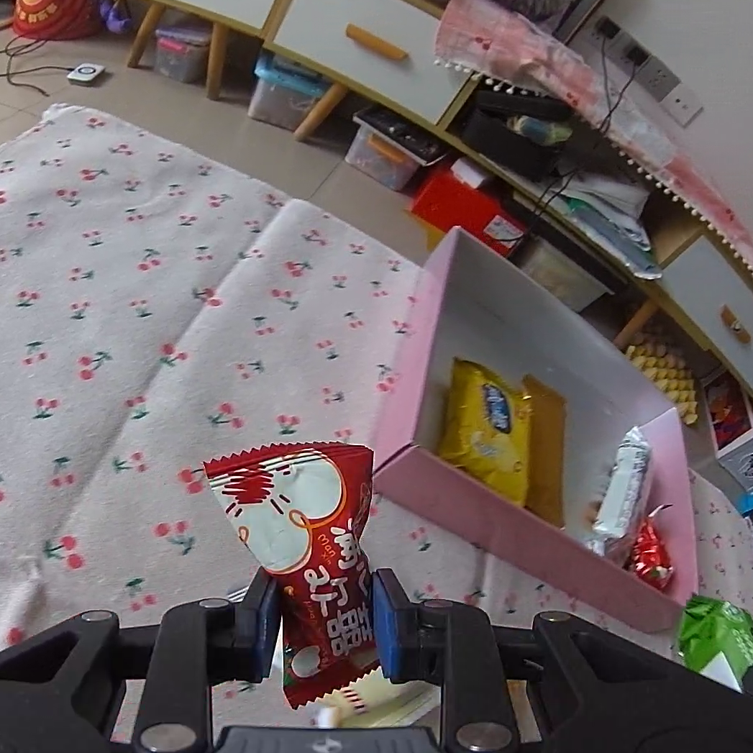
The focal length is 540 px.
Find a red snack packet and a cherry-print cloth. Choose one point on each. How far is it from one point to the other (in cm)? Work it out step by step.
Red snack packet: at (308, 536), depth ≈ 13.3 cm
Cherry-print cloth: at (6, 371), depth ≈ 21.1 cm
Gap in the image plane ≈ 15.2 cm
Depth gap = 21.1 - 13.3 = 7.8 cm
Total distance = sqrt(gap in the image plane^2 + depth gap^2) = sqrt(15.2^2 + 7.8^2) = 17.1 cm
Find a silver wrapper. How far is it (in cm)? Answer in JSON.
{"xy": [628, 497], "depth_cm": 31.3}
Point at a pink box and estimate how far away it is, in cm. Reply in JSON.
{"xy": [510, 526], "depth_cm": 25.2}
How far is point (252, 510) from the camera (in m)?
0.133
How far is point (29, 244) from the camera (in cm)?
24.4
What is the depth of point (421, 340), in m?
0.281
